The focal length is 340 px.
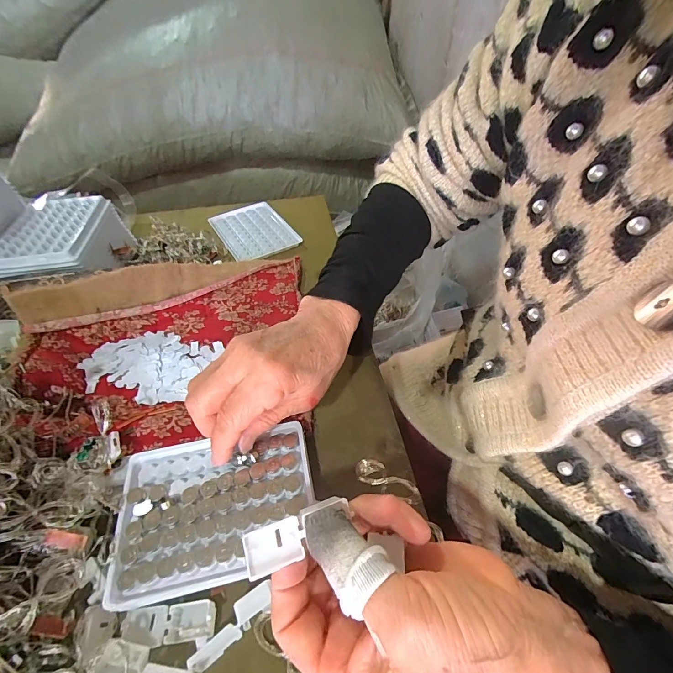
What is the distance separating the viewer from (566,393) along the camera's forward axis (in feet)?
0.54

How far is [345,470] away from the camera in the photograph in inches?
10.44

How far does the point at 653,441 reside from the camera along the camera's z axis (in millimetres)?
143

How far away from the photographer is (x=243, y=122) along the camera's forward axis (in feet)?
3.35

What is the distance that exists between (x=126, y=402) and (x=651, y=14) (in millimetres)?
413

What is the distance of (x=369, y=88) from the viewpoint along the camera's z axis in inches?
43.13

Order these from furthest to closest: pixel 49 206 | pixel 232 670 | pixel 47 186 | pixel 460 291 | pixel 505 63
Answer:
pixel 460 291 > pixel 47 186 > pixel 49 206 > pixel 505 63 > pixel 232 670

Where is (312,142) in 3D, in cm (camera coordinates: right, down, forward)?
(-7.8, -64.7, 111.9)

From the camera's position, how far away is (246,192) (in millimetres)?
1338

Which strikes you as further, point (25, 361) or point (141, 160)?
point (141, 160)

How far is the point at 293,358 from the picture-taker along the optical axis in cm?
22.3

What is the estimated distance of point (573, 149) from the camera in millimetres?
185

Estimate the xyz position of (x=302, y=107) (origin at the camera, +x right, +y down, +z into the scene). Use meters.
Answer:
(-0.111, -0.747, 1.094)

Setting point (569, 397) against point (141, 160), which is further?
point (141, 160)

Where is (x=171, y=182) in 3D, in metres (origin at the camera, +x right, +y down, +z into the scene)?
(-0.555, -0.518, 1.130)

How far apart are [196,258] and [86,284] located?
120 mm

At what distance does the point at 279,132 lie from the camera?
1.09 metres

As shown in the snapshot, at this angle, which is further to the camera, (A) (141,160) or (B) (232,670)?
(A) (141,160)

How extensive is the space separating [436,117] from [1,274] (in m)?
0.43

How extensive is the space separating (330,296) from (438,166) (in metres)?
0.15

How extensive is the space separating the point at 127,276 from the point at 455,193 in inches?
12.65

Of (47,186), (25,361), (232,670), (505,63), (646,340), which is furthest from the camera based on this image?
(47,186)

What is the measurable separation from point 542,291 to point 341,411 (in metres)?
0.18
